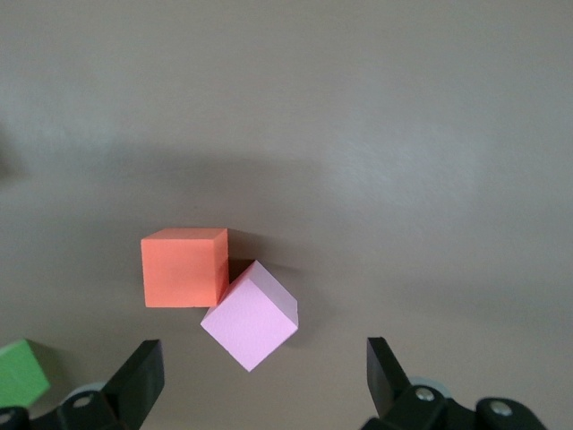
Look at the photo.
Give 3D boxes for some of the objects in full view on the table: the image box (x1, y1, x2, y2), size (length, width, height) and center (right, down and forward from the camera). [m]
- orange cube: [141, 228, 229, 307]; [0.064, 0.061, 0.062]; [-0.087, 0.043, 0.321] m
- pink cube: [201, 262, 298, 372]; [0.064, 0.064, 0.064]; [-0.030, 0.086, 0.322] m

